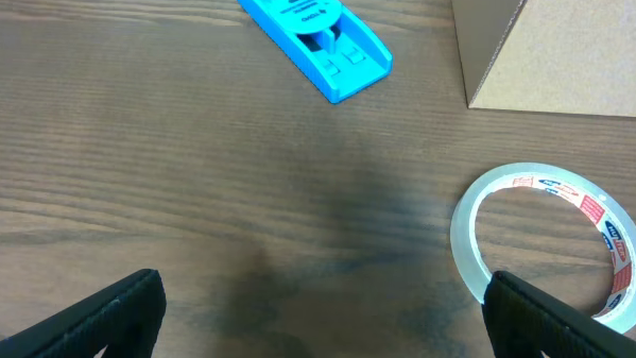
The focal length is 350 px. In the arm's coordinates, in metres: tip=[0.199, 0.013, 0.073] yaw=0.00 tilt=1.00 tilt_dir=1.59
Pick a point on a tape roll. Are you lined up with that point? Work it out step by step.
Tape roll: pixel (542, 176)
Going straight down, the gripper lands at: (322, 326)
Error right in the picture ≈ 0.125 m
Error up in the picture ≈ 0.077 m
Picture right, in the arm's axes = (cos(yaw), sin(yaw)) = (cos(0.00), sin(0.00)) = (1.000, 0.000)
Picture up, in the arm's axes = (-sin(yaw), cos(yaw)) = (0.000, 1.000)
Move = error right × picture right + error up × picture up = 0.125 × (1.000, 0.000) + 0.077 × (0.000, 1.000) = (0.125, 0.077) m
Goal = tip + move = (0.199, 0.013) + (0.125, 0.077) = (0.324, 0.090) m
Length of the move = √(0.125² + 0.077²) = 0.147 m
Lined up (within 0.02 m)? 0.147 ≥ 0.02, so no
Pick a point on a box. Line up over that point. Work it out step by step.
Box: pixel (557, 32)
Going straight down, the gripper lands at: (322, 326)
Error right in the picture ≈ 0.120 m
Error up in the picture ≈ 0.128 m
Picture right, in the arm's axes = (cos(yaw), sin(yaw)) = (cos(0.00), sin(0.00)) = (1.000, 0.000)
Picture up, in the arm's axes = (-sin(yaw), cos(yaw)) = (0.000, 1.000)
Move = error right × picture right + error up × picture up = 0.120 × (1.000, 0.000) + 0.128 × (0.000, 1.000) = (0.120, 0.128) m
Goal = tip + move = (0.199, 0.013) + (0.120, 0.128) = (0.319, 0.141) m
Length of the move = √(0.120² + 0.128²) = 0.175 m
Already lined up (within 0.02 m)? 0.175 ≥ 0.02, so no
